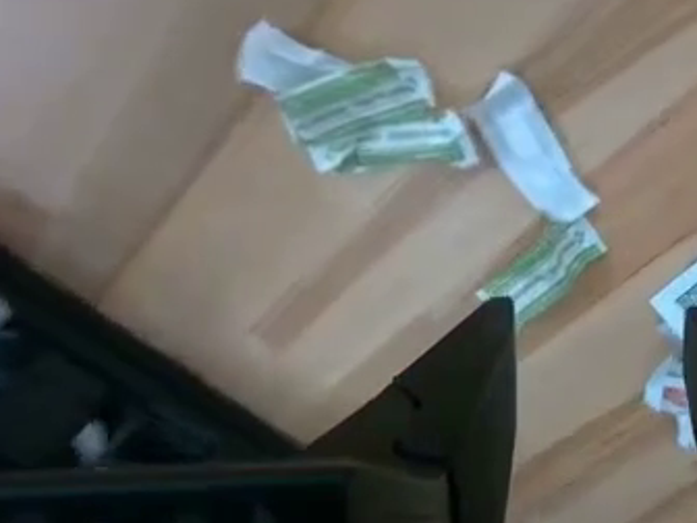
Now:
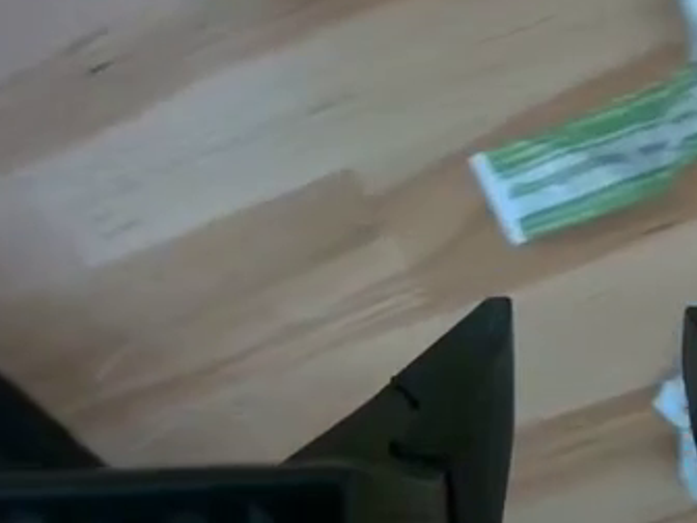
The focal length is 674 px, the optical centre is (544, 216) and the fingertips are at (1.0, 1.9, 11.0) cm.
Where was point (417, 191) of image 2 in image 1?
[458, 314]
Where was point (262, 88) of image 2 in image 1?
[373, 283]
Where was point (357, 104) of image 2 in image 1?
[413, 281]
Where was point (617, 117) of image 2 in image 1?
[534, 256]
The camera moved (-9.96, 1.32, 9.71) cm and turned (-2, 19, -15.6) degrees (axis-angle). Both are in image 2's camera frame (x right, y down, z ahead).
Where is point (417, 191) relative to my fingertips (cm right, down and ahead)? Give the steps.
Same point in image 1: (458, 314)
Lens distortion: small
With the camera's turn undone = (458, 314) rotated by (2, -19, 15.6) degrees = (191, 237)
Parallax in x = 191 - 417 = -226 px
Pixels from centre = 191 - 544 = -353 px
Depth = (focal length · move right - pixels from centre · move ahead) / parallax = (674 · (-9.96) - (-353) · 9.71) / (-226) = (-6713.04 - (-3427.63)) / (-226) = -3285.41 / (-226) = 14.5 cm
Right of the camera = (x - centre x) · depth / focal length = (417 - 544) · 14.5 / 674 = -2.7 cm
Down from the camera = (y - centre y) · depth / focal length = (191 - 216) · 14.5 / 674 = -0.5 cm
From the fingertips = (right, down, depth) - fingertips = (-2.7, -0.5, 14.5) - (1.0, 1.9, 11.0) = (-3.7, -2.4, 3.5) cm
Between the fingers? no
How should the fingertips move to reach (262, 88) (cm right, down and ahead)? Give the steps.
Same point in image 1: (373, 283)
Lens distortion: small
With the camera's turn undone = (373, 283) rotated by (2, -19, 15.6) degrees = (95, 178)
Parallax in x = 95 - 262 = -167 px
Pixels from centre = 95 - 544 = -449 px
Depth = (focal length · move right - pixels from centre · move ahead) / parallax = (674 · (-9.96) - (-449) · 9.71) / (-167) = (-6713.04 - (-4359.79)) / (-167) = -2353.25 / (-167) = 14.1 cm
Right of the camera = (x - centre x) · depth / focal length = (262 - 544) · 14.1 / 674 = -5.9 cm
Down from the camera = (y - centre y) · depth / focal length = (88 - 216) · 14.1 / 674 = -2.7 cm
From the fingertips = (right, down, depth) - fingertips = (-5.9, -2.7, 14.1) - (1.0, 1.9, 11.0) = (-6.9, -4.6, 3.1) cm
Between the fingers? no
